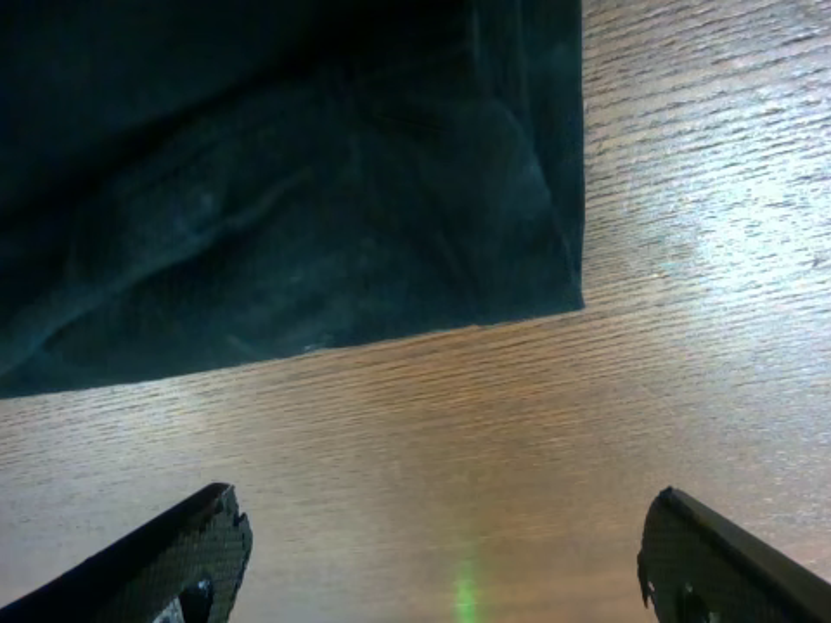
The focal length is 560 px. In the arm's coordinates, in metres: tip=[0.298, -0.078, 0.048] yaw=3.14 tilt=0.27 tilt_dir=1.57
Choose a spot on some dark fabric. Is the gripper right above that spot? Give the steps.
Dark fabric: pixel (225, 182)
Where the gripper would land: (445, 326)
Gap right in the picture: about -0.043 m
Gap up in the picture: about 0.036 m
Picture right, in the arm's axes = (cos(yaw), sin(yaw)) = (cos(3.14), sin(3.14)) = (-1.000, 0.002)
Picture up, in the arm's axes = (-sin(yaw), cos(yaw)) = (-0.002, -1.000)
Move = gap right * picture right + gap up * picture up = -0.043 * (-1.000, 0.002) + 0.036 * (-0.002, -1.000) = (0.043, -0.036) m
Goal = tip + move = (0.298, -0.078) + (0.043, -0.036) = (0.341, -0.114) m
Length of the move = sqrt(0.043^2 + (-0.036)^2) = 0.056 m
Lined up (within 0.02 m)? 0.056 >= 0.02, so no
